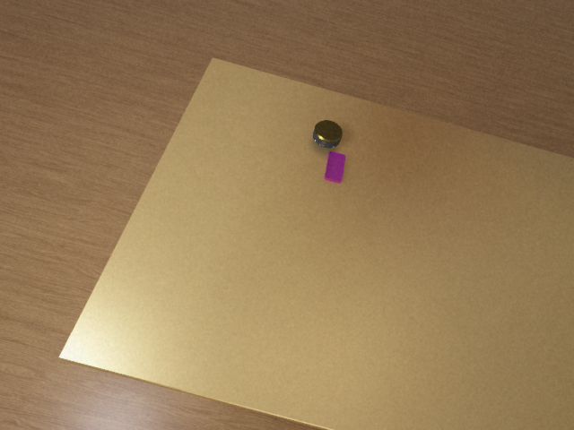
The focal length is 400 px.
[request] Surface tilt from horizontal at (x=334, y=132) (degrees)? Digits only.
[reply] 0
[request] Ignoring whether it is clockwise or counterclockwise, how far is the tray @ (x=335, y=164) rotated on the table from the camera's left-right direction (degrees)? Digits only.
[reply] 79
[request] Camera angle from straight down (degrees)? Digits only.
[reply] 32
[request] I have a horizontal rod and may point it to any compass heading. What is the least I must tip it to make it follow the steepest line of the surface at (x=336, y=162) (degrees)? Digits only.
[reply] 0
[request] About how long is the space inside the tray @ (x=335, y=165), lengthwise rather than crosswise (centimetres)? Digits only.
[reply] 10
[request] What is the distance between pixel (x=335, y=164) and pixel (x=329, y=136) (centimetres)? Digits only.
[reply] 8
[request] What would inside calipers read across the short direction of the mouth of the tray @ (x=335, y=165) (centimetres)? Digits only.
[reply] 5
